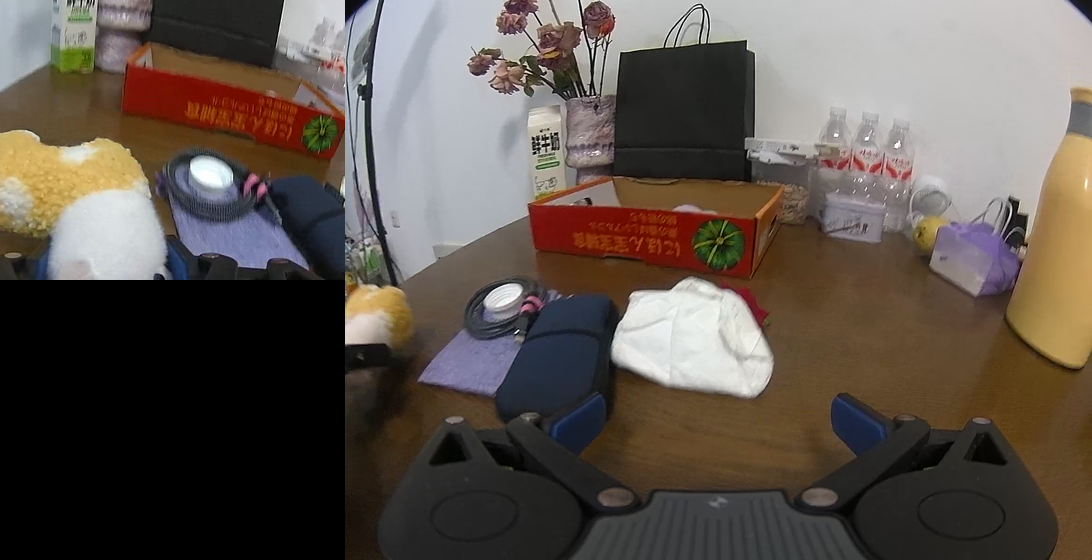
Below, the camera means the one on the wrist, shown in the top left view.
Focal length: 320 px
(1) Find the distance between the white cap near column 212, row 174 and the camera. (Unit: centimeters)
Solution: 28.0 centimeters
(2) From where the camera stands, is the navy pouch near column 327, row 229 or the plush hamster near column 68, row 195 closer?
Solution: the plush hamster
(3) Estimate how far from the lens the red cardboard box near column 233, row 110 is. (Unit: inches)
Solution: 16.6 inches
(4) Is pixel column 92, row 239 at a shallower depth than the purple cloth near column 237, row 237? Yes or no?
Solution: yes
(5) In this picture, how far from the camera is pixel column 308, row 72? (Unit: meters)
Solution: 0.638 meters
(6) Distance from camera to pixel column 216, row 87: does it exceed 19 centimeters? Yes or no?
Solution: yes
